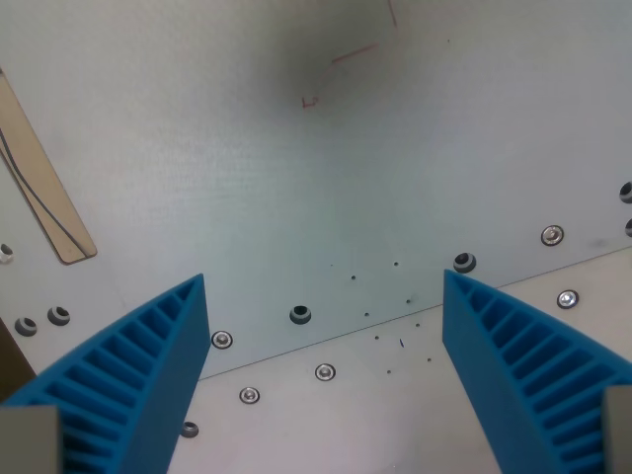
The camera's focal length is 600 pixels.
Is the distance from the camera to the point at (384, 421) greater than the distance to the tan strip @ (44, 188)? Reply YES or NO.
YES.
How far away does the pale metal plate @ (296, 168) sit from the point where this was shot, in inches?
14.4 inches.
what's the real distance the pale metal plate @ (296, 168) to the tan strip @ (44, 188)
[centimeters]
15.3 centimeters.
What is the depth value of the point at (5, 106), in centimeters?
34.7 centimeters.
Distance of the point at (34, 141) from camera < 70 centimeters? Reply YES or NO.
YES.
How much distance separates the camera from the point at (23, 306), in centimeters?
39.9 centimeters.
